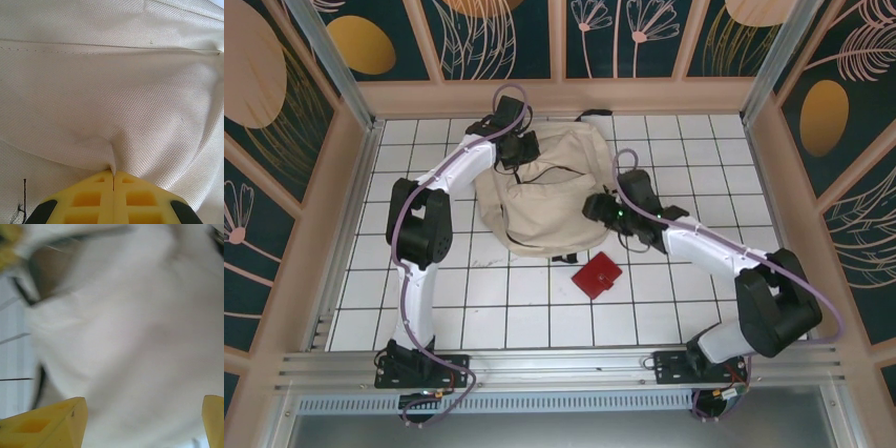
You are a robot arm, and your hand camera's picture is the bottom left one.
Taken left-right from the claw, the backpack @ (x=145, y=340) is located 0.003 meters right.
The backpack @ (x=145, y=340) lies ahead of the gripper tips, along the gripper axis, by 0.104 meters.
